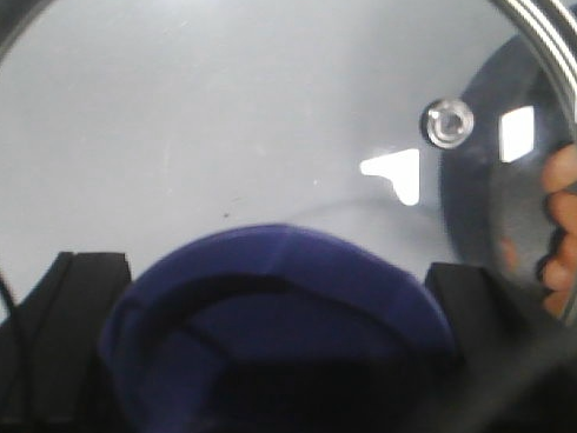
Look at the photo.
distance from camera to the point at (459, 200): 28 cm
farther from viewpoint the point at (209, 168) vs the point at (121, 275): the point at (209, 168)
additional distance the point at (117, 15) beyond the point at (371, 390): 18 cm
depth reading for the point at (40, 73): 27 cm
